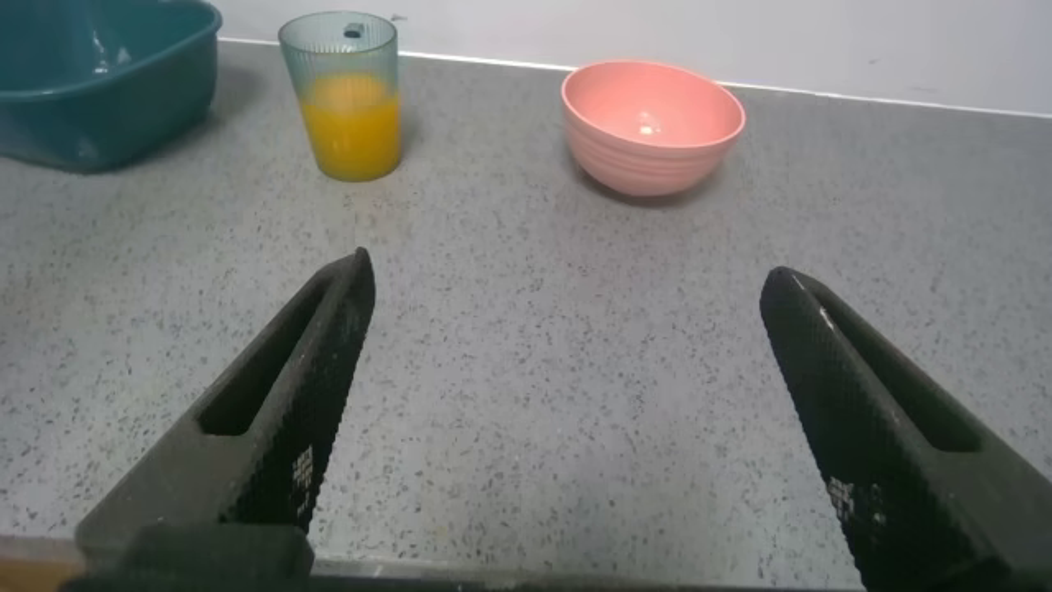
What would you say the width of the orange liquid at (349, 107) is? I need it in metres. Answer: Something like 0.074 m.
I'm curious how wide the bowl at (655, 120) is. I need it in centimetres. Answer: Around 14.6 cm, I'd say.
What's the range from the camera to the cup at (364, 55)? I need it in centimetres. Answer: 39.4 cm or so.
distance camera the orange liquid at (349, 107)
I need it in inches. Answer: Maybe 16.4 in.
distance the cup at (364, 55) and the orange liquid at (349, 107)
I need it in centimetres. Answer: About 4.2 cm, straight-line.
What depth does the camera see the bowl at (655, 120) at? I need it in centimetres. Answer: It's about 50.9 cm away.
